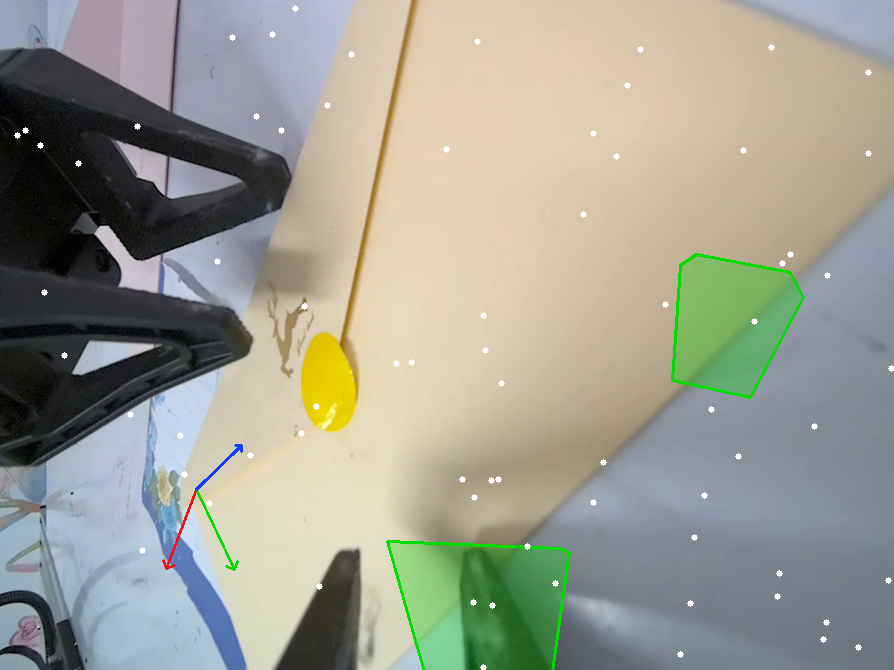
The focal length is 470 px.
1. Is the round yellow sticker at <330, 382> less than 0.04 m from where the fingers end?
no
